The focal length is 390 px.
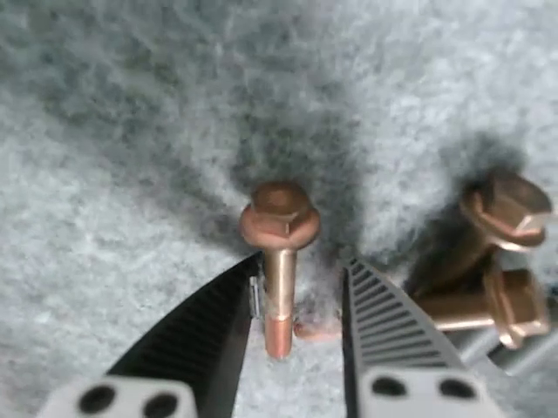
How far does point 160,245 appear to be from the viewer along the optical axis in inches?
5.03

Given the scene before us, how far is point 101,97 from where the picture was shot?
0.098m

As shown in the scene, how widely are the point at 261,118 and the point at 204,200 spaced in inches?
1.25

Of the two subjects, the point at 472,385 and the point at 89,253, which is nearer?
the point at 472,385

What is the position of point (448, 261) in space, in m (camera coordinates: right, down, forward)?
(0.051, 0.016, 0.119)

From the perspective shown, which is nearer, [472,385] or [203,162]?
[472,385]

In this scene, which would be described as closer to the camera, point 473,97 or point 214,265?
point 473,97

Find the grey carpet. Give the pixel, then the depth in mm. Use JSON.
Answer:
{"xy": [105, 173], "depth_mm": 112}

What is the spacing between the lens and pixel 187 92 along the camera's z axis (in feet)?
0.314

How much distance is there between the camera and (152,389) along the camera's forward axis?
75mm

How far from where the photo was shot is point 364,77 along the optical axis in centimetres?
9.1

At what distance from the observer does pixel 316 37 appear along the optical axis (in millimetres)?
86

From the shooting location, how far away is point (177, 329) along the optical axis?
0.096 m

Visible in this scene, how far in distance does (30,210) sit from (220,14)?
0.281ft

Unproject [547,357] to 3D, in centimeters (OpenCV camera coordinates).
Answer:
(8.9, 4.9, 13.0)

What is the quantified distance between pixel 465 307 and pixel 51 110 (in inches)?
4.99

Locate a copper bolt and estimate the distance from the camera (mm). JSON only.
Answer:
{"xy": [280, 227], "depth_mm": 98}

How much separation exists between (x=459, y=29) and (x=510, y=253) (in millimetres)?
68

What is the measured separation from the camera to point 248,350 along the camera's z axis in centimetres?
15.8
